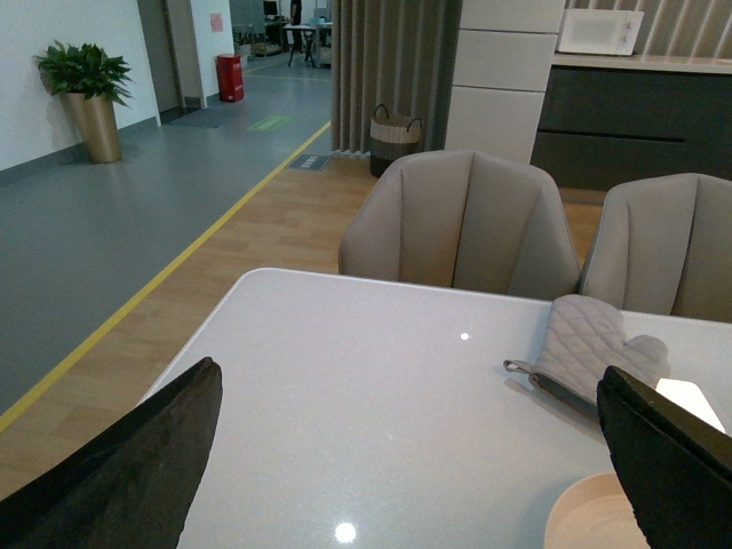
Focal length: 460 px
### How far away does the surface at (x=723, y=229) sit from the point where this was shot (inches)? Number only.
30

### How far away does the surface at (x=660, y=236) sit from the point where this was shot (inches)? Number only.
31

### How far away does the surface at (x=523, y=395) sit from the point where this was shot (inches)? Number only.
23

